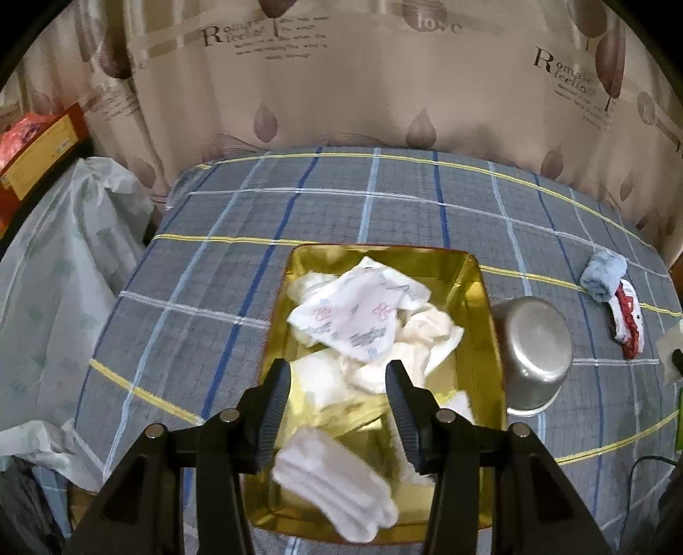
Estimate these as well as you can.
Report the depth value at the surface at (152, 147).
Somewhere near 35.1 cm.

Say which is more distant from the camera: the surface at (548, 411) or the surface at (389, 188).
That's the surface at (389, 188).

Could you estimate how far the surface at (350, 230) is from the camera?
It's about 31.0 cm away.

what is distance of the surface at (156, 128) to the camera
32.3 cm.

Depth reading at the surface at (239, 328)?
Roughly 24.6 cm from the viewpoint.

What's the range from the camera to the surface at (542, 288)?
24.9 cm, roughly.

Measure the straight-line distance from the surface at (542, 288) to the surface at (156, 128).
Close to 66.1 cm.

